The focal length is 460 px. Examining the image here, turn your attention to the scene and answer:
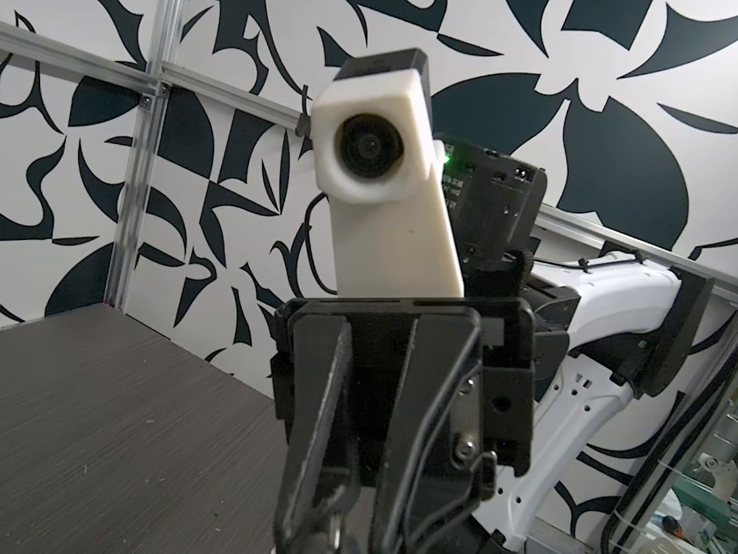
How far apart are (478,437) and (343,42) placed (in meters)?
0.74

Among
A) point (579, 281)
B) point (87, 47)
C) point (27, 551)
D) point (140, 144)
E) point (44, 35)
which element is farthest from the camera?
point (140, 144)

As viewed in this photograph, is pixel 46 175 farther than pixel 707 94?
Yes

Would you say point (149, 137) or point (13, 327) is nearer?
point (13, 327)

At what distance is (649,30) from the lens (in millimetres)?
669

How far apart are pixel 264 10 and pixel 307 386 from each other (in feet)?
2.68

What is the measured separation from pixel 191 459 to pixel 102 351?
28.4 cm

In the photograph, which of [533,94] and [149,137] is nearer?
[533,94]

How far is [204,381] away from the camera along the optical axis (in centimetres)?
77.9

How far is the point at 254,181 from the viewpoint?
840mm

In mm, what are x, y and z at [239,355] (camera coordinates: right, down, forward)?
(-263, 150, 892)

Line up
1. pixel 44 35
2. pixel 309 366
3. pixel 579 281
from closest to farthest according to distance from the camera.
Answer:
pixel 309 366
pixel 579 281
pixel 44 35

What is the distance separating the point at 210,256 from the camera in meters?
0.88

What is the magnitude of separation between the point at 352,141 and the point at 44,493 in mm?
541

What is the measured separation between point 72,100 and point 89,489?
0.57 m

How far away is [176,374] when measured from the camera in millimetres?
764

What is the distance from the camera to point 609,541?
73.1 centimetres

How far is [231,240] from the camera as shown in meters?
0.87

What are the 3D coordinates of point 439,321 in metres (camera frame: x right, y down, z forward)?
(0.024, 0.015, 0.158)

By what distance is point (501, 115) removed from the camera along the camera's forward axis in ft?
2.37

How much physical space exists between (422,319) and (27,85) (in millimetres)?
762

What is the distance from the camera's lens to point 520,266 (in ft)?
0.82

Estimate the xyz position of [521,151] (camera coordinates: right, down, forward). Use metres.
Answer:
(0.226, -0.173, 0.723)
